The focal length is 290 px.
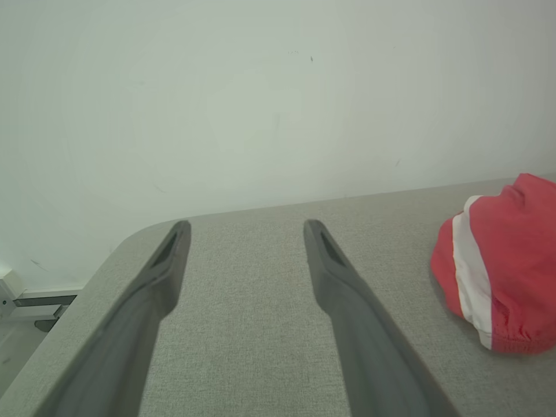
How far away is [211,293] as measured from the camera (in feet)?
1.101

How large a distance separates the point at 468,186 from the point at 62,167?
879mm

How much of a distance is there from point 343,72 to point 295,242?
380mm

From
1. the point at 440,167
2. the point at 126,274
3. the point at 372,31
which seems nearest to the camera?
the point at 126,274

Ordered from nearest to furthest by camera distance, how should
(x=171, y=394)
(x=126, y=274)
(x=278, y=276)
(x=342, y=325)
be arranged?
1. (x=342, y=325)
2. (x=171, y=394)
3. (x=278, y=276)
4. (x=126, y=274)

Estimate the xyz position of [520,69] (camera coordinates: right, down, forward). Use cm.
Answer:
(49.0, -28.1, 59.5)

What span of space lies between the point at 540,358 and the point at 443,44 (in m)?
0.556

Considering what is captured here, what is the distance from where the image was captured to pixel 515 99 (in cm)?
62.2

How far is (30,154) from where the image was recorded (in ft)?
2.044

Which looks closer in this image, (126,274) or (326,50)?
(126,274)

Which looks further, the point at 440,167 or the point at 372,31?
the point at 440,167

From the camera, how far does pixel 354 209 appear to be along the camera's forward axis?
475 mm

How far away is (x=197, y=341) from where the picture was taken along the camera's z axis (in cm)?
28.3

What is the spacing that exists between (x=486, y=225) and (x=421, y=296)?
0.090 meters

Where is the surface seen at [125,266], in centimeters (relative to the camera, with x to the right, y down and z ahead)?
(-24.5, 9.4, 42.8)

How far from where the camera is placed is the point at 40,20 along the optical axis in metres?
0.497

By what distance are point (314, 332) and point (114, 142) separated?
60.3cm

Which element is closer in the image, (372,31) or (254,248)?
(254,248)

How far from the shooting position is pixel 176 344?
0.282m

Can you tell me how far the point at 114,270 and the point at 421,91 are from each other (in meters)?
0.675

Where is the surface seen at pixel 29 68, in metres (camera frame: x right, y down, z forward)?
(-0.546, -0.311, 0.536)

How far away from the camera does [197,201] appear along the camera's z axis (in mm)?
689

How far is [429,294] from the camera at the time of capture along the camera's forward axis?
30.2cm
